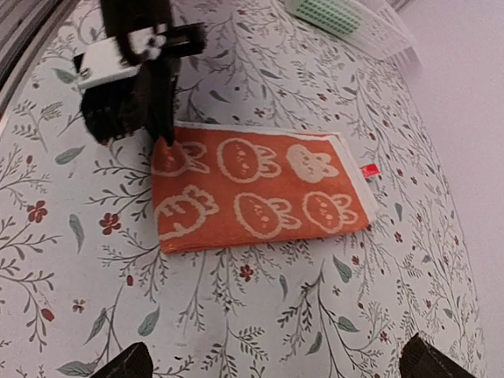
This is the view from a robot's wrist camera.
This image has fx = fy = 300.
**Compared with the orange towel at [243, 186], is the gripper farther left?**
No

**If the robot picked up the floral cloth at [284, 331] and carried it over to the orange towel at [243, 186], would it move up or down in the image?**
Up

